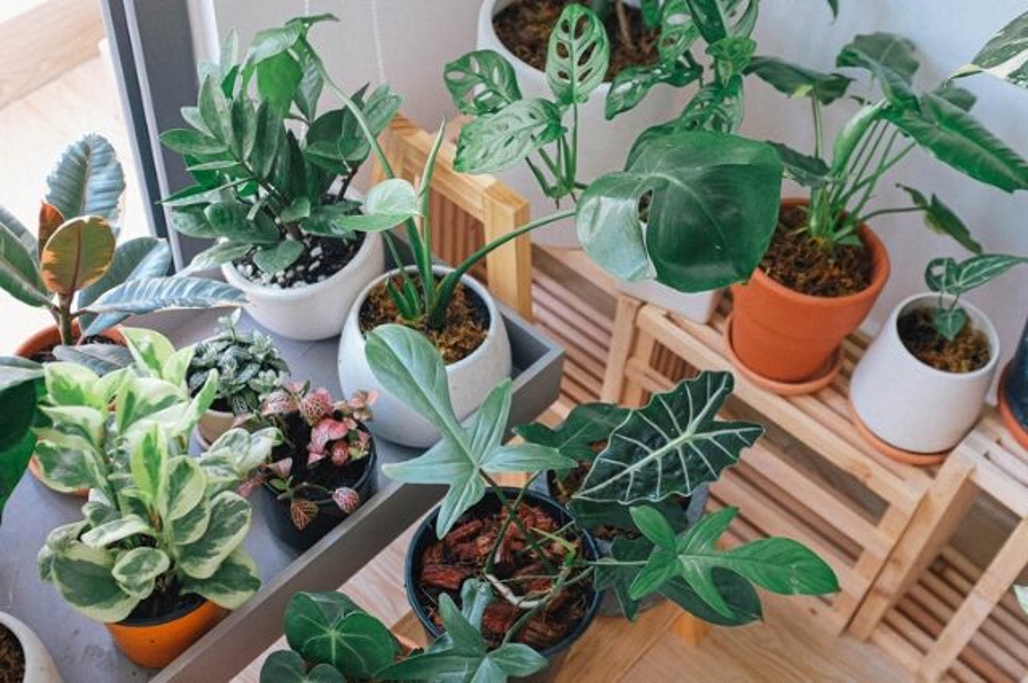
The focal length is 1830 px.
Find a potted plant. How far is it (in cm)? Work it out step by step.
Position in the image: (554, 537)
Edges: (384, 470), (831, 569)
Size in the image = sqrt((831 - 384)^2 + (569 - 470)^2) = 458 px
Actual size ≈ 36.0 cm
Distance = focal length * actual size / size in the image = 1830 * 36.0 / 458 = 143.8 cm
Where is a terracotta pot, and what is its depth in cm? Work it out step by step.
Position in the image: (799, 320)
Edges: (738, 357), (887, 265)
Size in the image = sqrt((887 - 738)^2 + (357 - 265)^2) = 175 px
Actual size ≈ 16.4 cm
Distance = focal length * actual size / size in the image = 1830 * 16.4 / 175 = 171.5 cm
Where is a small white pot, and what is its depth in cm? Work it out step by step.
Position in the image: (458, 373)
Edges: (344, 391), (509, 354)
Size in the image = sqrt((509 - 344)^2 + (391 - 354)^2) = 169 px
Actual size ≈ 14.5 cm
Distance = focal length * actual size / size in the image = 1830 * 14.5 / 169 = 157.0 cm
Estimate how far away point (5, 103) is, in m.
1.798
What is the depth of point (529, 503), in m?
1.543
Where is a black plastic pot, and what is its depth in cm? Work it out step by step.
Position in the image: (323, 505)
Edges: (273, 531), (378, 476)
Size in the image = sqrt((378 - 273)^2 + (531 - 476)^2) = 119 px
Actual size ≈ 9.6 cm
Distance = focal length * actual size / size in the image = 1830 * 9.6 / 119 = 147.6 cm
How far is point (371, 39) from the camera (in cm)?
182.8
